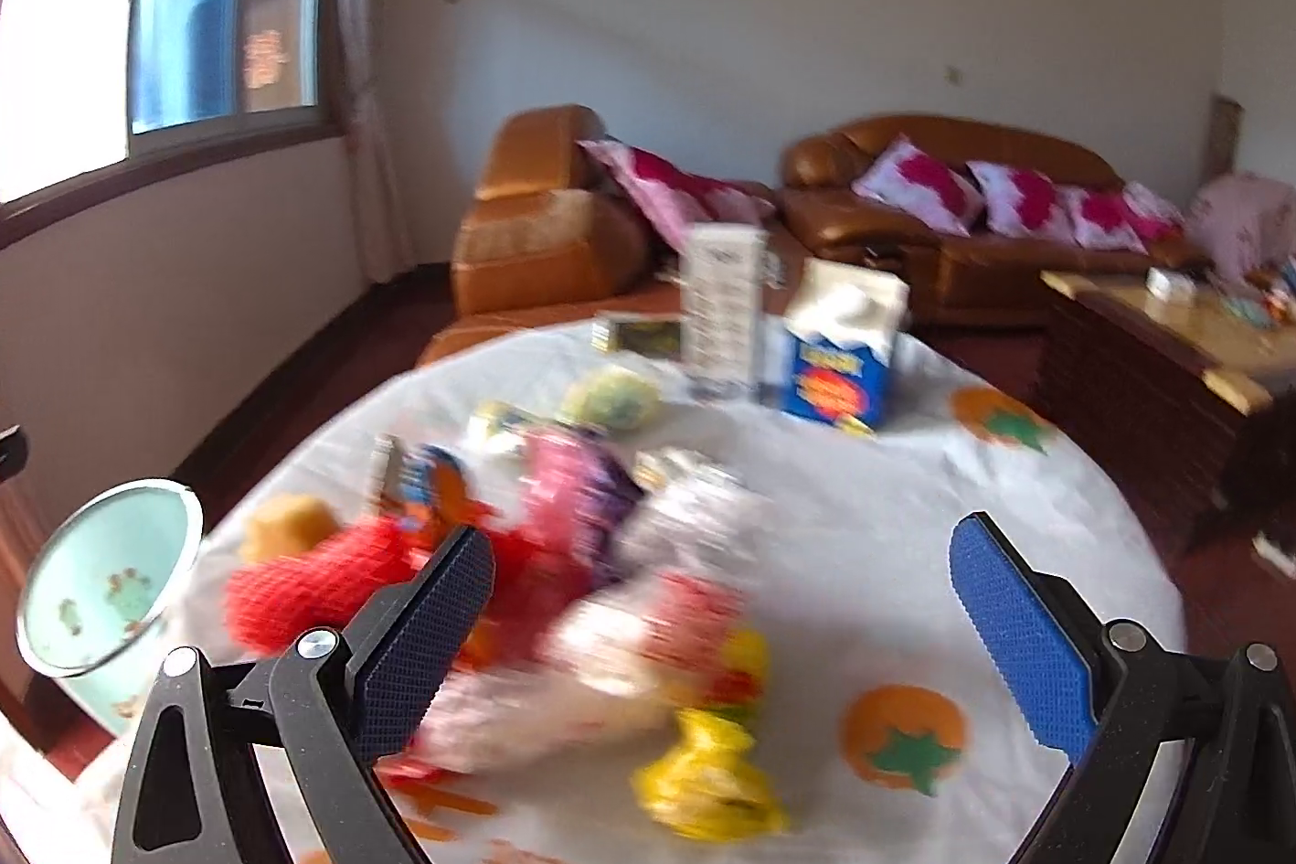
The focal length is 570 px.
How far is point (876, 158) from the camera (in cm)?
239.6
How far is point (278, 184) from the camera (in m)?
1.533
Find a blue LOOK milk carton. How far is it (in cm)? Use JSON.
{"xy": [843, 320], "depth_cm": 38.0}
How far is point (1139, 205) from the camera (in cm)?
231.0
